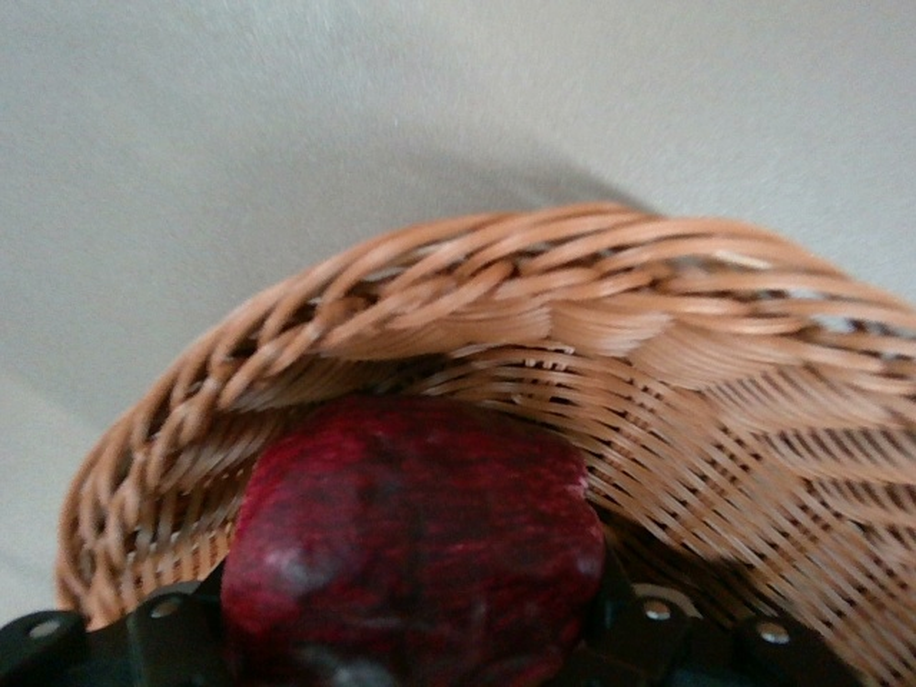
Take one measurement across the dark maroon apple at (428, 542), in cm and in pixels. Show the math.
Actual span ≈ 7.7 cm
Edges: (234, 542), (603, 542)
Span in the image = 603 − 234 = 369 px
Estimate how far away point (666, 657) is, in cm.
9.7
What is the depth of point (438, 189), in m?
0.159
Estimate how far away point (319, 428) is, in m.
0.121
